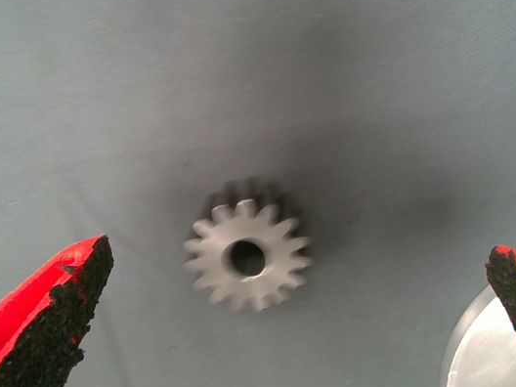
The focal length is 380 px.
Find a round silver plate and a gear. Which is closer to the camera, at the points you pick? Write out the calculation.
Round silver plate: at (487, 356), depth ≈ 16.7 cm
Gear: at (241, 238), depth ≈ 13.1 cm
Depths: 13.1 < 16.7
Answer: gear
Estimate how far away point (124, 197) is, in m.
0.154
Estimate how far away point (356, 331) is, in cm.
17.1
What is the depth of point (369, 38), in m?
0.136
